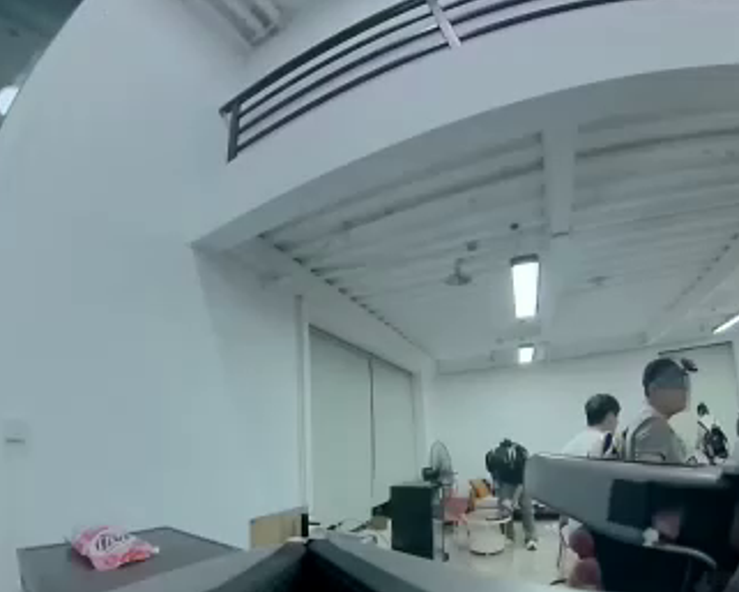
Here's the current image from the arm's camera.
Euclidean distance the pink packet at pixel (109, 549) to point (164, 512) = 0.74 metres
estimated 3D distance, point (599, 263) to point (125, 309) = 3.72 metres
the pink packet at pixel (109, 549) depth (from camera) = 0.64 metres
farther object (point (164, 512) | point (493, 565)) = point (493, 565)
